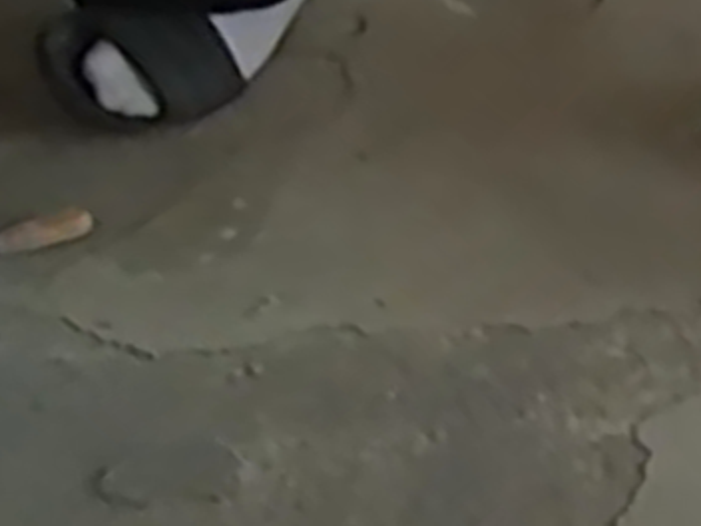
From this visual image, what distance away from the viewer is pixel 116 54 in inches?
51.49

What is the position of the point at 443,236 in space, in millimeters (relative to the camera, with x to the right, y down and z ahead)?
(71, -21, 1200)

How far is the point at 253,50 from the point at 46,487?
47.6 centimetres

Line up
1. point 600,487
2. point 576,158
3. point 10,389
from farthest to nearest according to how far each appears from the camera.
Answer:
1. point 576,158
2. point 10,389
3. point 600,487

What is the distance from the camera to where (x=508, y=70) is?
54.59 inches

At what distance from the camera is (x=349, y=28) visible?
55.75 inches

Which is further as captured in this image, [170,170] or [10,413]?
[170,170]

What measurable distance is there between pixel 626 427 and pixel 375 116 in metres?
0.402

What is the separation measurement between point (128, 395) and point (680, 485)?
1.259 feet

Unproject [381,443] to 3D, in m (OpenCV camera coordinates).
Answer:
(0.021, 0.120, 1.046)

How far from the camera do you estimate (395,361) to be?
111.2 centimetres

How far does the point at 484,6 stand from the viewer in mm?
1462

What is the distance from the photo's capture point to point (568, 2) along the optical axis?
4.810ft

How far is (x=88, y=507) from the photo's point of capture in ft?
3.366

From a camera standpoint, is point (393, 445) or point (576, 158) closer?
point (393, 445)

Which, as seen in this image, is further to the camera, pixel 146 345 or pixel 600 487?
pixel 146 345

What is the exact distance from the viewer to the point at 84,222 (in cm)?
124.1

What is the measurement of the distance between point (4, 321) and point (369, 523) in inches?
13.51

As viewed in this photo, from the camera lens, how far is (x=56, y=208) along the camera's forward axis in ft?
4.130

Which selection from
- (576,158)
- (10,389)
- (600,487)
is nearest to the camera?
(600,487)

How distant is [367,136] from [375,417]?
1.052 ft

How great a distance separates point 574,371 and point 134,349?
12.47 inches

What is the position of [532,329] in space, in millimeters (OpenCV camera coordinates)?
(131, 48, 1130)
